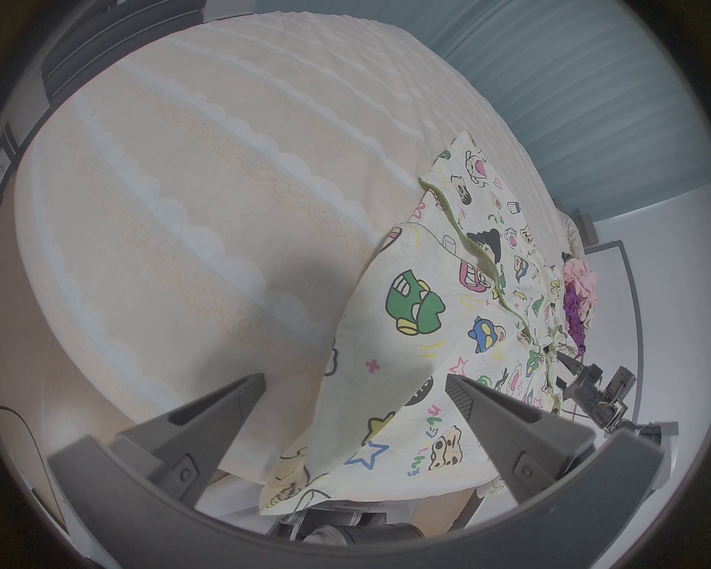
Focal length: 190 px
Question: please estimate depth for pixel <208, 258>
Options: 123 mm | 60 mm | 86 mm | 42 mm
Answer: 86 mm

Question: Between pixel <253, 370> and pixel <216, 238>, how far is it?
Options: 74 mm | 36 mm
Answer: 74 mm

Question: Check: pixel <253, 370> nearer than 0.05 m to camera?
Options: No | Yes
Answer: No

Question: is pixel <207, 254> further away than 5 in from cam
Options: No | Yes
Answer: No

